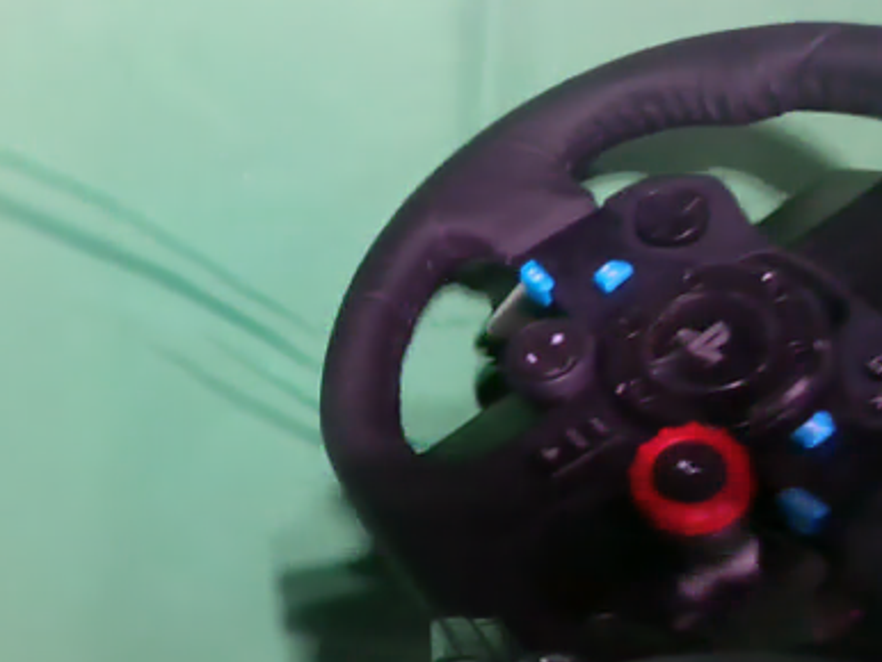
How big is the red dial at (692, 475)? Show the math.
Actual size: about 3.7 cm
Edge pixels: (692, 423), (692, 537)
Apparent size = 537 - 423 = 114 px
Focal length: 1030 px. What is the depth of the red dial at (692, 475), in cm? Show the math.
Depth = focal length * actual size / apparent size = 1030 * 3.7 / 114 = 33.4 cm
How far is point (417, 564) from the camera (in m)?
0.346
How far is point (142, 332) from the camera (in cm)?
50.8
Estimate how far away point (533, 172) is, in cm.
41.0
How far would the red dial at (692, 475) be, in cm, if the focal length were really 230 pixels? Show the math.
Depth = focal length * actual size / apparent size = 230 * 3.7 / 114 = 7.5 cm
